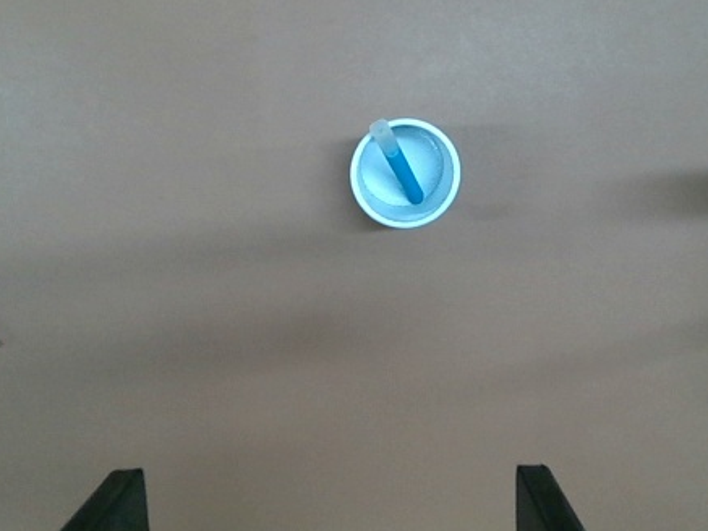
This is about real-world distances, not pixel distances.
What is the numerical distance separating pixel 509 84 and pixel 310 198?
220mm

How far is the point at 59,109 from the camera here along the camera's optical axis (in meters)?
0.62

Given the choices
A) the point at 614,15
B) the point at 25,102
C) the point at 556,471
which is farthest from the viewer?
the point at 556,471

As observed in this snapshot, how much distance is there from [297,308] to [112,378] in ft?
0.70

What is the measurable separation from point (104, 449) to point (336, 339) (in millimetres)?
285

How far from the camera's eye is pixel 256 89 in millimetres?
600

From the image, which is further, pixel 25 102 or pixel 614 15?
pixel 25 102

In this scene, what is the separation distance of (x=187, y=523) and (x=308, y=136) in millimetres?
446

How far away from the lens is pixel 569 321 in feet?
2.06

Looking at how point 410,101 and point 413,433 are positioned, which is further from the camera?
point 413,433

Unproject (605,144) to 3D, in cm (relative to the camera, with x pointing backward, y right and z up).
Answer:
(-58.9, 24.1, 11.6)

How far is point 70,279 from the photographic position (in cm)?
65.3

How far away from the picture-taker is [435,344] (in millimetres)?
642

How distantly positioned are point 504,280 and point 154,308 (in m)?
0.36

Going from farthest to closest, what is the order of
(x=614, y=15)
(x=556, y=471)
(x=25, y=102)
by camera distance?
1. (x=556, y=471)
2. (x=25, y=102)
3. (x=614, y=15)

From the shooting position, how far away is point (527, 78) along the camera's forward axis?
0.58m

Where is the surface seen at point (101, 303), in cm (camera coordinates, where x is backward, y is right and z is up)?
(-65.6, -26.1, -3.9)

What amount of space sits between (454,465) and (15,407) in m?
0.48

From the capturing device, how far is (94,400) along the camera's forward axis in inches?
26.79

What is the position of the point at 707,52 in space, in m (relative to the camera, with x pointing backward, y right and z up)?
(-0.564, 0.329, 0.198)

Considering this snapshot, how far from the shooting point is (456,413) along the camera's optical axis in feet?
2.15

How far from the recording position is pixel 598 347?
2.070 ft

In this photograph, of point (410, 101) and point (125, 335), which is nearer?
point (410, 101)
